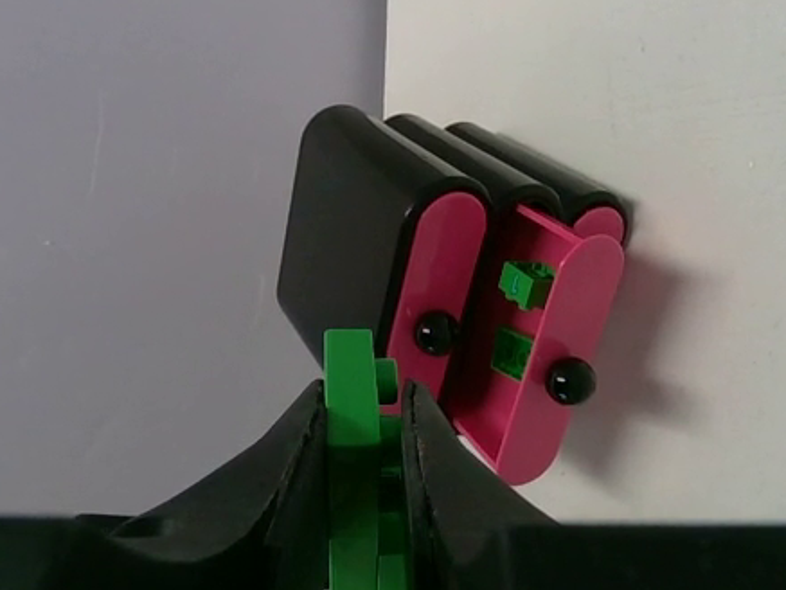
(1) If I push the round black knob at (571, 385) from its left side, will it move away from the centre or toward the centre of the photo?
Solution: away from the centre
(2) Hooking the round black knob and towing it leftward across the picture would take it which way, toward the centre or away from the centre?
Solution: toward the centre
